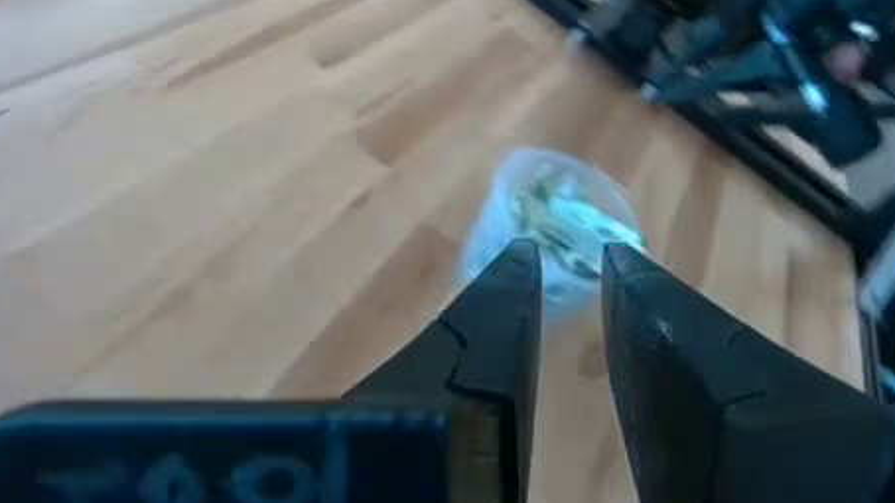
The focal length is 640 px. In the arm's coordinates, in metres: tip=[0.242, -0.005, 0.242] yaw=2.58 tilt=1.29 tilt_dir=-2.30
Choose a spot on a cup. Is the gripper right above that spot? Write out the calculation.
Cup: at (554, 221)
Where the gripper would land: below the image
Error right in the image: about 0.102 m
Error up in the image: about 0.208 m
Image right, in the arm's axes = (cos(yaw), sin(yaw)) = (cos(2.58), sin(2.58)) = (-0.846, 0.533)
Image up, in the arm's axes = (-sin(yaw), cos(yaw)) = (-0.533, -0.846)
Move = error right * image right + error up * image up = 0.102 * (-0.846, 0.533) + 0.208 * (-0.533, -0.846) = (-0.197, -0.122) m
Goal = tip + move = (0.242, -0.005) + (-0.197, -0.122) = (0.045, -0.127) m
Distance to move = sqrt((-0.197)^2 + (-0.122)^2) = 0.232 m
Lined up (within 0.02 m)? 0.232 >= 0.02, so no
